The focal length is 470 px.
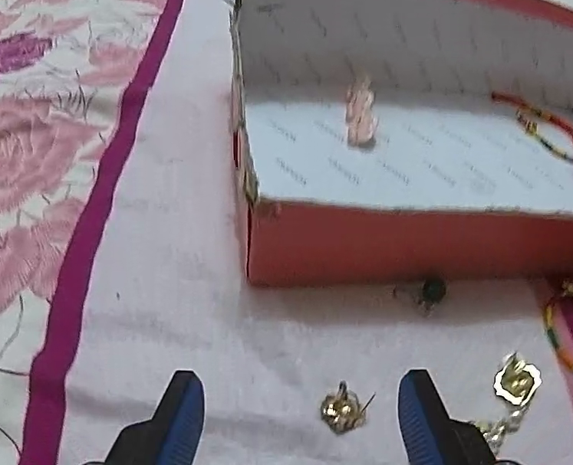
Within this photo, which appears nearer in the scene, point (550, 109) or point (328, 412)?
point (328, 412)

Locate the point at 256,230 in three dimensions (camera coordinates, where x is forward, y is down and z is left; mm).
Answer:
(161, -1, 10)

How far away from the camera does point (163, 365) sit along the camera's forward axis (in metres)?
0.16

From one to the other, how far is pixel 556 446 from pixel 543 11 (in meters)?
0.26

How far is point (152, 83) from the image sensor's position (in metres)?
0.27

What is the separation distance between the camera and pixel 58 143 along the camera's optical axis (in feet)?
0.78

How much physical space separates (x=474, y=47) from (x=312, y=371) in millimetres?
242

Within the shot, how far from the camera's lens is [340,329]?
0.569 ft

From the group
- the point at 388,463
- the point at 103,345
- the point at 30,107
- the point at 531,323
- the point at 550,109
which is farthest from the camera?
the point at 550,109

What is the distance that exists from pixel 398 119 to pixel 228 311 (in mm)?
164

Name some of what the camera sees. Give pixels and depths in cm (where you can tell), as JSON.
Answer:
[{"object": "pink clip", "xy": [360, 112], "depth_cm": 25.6}, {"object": "red box", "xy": [458, 244], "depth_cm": 17.2}, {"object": "coloured cord bracelet", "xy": [554, 126]}, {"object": "dark ring", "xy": [431, 290]}]

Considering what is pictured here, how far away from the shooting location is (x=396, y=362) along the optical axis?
0.17m

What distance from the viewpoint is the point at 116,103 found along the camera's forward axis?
0.26 metres

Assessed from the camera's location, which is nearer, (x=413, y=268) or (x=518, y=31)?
(x=413, y=268)

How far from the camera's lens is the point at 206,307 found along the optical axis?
17.6 centimetres

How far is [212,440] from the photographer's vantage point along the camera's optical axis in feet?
0.46

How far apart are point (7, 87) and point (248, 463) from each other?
0.28 meters

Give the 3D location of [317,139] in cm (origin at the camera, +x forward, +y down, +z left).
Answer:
(25.0, -5.0, -1.6)
